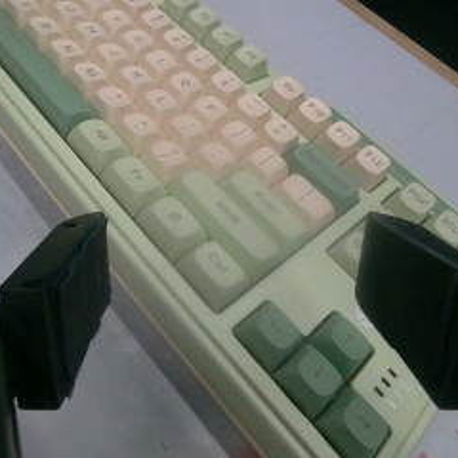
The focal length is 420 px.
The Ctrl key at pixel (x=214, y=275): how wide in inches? 0.8 inches
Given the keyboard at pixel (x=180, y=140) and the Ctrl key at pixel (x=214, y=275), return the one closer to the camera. The Ctrl key
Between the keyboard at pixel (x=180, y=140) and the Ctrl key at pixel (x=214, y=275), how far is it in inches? 2.6 inches
